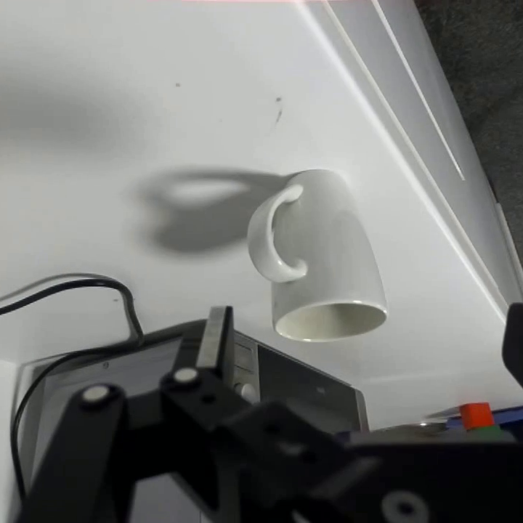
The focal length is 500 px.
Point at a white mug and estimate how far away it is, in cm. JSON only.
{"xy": [311, 255], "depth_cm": 29.3}
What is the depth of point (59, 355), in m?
0.652
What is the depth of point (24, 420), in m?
0.645
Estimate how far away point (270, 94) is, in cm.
27.3
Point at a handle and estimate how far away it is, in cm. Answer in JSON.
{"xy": [282, 273], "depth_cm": 27.5}
